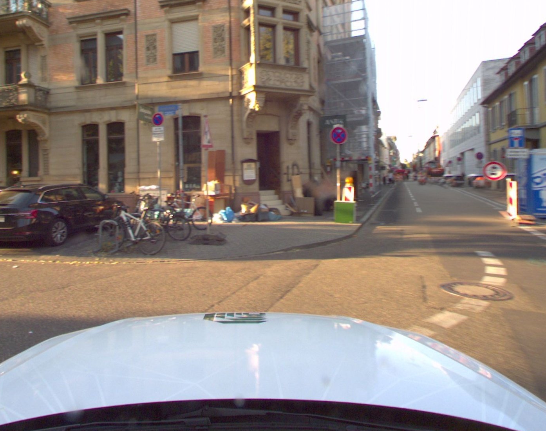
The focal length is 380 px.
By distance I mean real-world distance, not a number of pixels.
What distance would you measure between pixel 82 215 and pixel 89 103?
7607 millimetres

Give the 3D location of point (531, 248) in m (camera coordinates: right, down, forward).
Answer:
(5.15, 0.58, 8.51)

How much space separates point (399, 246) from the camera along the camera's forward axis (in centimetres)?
857

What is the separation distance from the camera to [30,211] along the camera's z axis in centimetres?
795

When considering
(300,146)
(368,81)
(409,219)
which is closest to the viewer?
(409,219)

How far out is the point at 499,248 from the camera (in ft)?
27.4

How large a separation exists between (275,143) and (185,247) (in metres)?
7.99

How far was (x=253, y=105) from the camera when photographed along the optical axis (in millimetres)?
13065

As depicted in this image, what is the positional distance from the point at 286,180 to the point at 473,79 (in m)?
39.2

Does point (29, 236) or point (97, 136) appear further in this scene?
point (97, 136)

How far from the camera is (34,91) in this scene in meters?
14.1

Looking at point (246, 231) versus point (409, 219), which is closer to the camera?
point (246, 231)

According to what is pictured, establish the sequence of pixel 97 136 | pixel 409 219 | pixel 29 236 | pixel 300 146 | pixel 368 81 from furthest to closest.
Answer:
pixel 368 81 → pixel 97 136 → pixel 300 146 → pixel 409 219 → pixel 29 236

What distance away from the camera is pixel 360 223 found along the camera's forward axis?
1254 cm

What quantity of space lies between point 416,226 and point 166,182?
29.0 ft

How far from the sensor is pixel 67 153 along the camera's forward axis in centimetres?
1495

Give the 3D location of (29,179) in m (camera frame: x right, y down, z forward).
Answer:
(-10.53, -1.50, 15.21)

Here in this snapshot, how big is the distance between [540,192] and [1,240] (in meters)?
15.5

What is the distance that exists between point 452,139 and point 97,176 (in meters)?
63.5

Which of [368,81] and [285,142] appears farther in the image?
[368,81]

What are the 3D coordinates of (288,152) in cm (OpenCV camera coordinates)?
(51, -248, 1497)

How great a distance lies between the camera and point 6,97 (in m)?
13.9

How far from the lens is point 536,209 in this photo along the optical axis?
13321 millimetres
